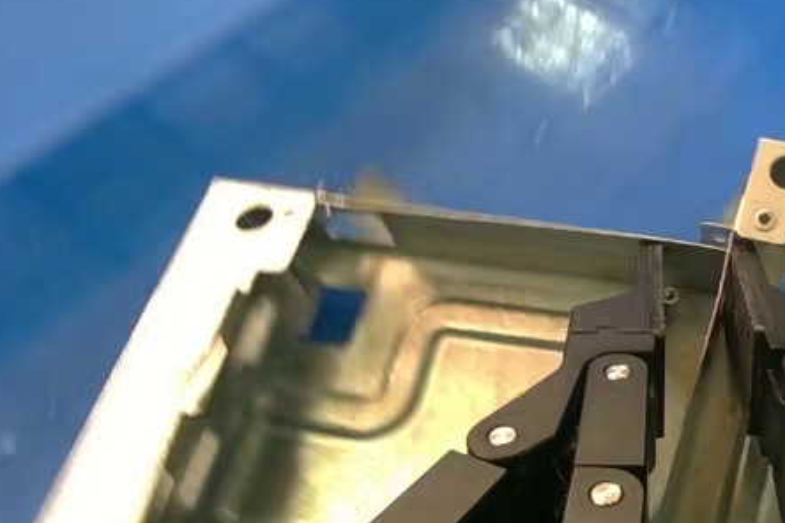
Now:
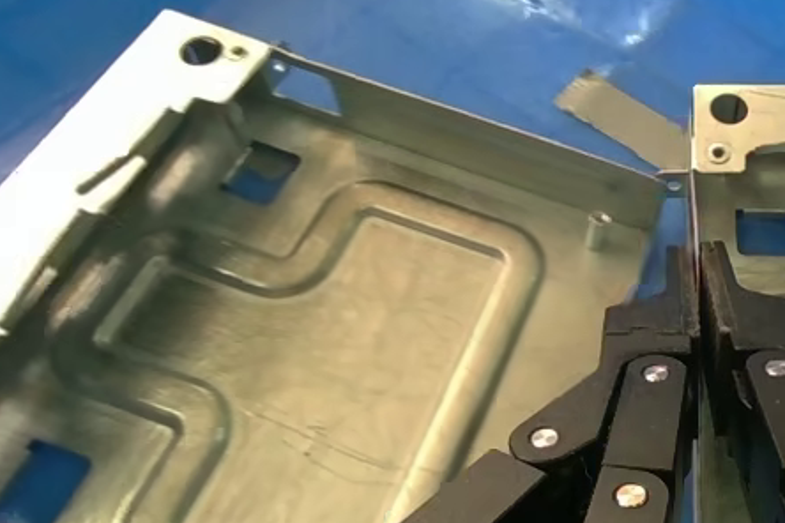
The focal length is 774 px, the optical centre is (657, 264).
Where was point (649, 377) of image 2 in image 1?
on the gripper
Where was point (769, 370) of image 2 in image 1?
on the gripper
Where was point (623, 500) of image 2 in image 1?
on the gripper
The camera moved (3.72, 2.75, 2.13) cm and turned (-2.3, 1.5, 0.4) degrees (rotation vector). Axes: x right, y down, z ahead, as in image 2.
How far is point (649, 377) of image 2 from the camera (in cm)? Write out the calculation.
Match in image 1: it moves with the camera, so can't triangulate
Estimated depth ≈ 11.2 cm
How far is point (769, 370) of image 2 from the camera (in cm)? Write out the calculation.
Match in image 1: it moves with the camera, so can't triangulate
Estimated depth ≈ 11.3 cm
